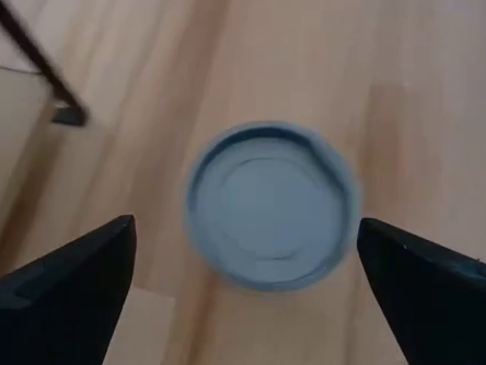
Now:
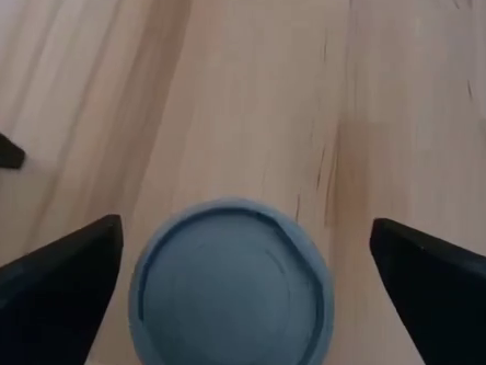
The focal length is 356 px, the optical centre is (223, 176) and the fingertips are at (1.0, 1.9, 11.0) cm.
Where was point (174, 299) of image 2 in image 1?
[219, 203]
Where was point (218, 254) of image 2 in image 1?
[255, 167]
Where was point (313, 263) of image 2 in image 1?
[342, 178]
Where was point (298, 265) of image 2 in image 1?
[328, 181]
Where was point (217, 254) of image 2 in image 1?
[254, 167]
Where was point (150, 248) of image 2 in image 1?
[198, 161]
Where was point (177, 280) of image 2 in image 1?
[221, 189]
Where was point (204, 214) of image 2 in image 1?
[246, 134]
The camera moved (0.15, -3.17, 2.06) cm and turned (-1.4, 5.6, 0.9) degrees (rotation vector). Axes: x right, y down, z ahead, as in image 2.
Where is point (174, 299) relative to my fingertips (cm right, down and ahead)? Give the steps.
In image 1: (219, 203)
Lens distortion: small
Without the rotation = (219, 203) rotated by (1.4, -5.6, -0.9) degrees = (184, 195)
Disparity in y = 195 - 299 = -104 px
Pixels from centre = 195 - 176 = 19 px
Depth = (focal length · move down - pixels from centre · move ahead) / disparity = (356 · (-3.17) - 19 · 2.06) / (-104) = (-1128.52 - 39.14) / (-104) = -1167.66 / (-104) = 11.2 cm
Right of the camera = (x - centre x) · depth / focal length = (174 - 223) · 11.2 / 356 = -1.5 cm
Down from the camera = (y - centre y) · depth / focal length = (299 - 176) · 11.2 / 356 = 3.9 cm
Offset = (right, down, depth) - fingertips = (-1.5, 3.9, 11.2) - (1.0, 1.9, 11.0) = (-2.5, 2.0, 0.2) cm
Is that point where the fingertips would close? no
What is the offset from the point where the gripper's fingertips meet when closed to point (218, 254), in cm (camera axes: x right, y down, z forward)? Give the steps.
In image 1: (255, 167)
Lens distortion: small
Without the rotation = (255, 167) rotated by (1.4, -5.6, -0.9) degrees = (220, 158)
Disparity in y = 158 - 254 = -96 px
Pixels from centre = 158 - 176 = -18 px
Depth = (focal length · move down - pixels from centre · move ahead) / disparity = (356 · (-3.17) - (-18) · 2.06) / (-96) = (-1128.52 - (-37.08)) / (-96) = -1091.44 / (-96) = 11.4 cm
Right of the camera = (x - centre x) · depth / focal length = (218 - 223) · 11.4 / 356 = -0.2 cm
Down from the camera = (y - centre y) · depth / focal length = (254 - 176) · 11.4 / 356 = 2.5 cm
Offset = (right, down, depth) - fingertips = (-0.2, 2.5, 11.4) - (1.0, 1.9, 11.0) = (-1.2, 0.6, 0.4) cm
Is that point where the fingertips would close? yes
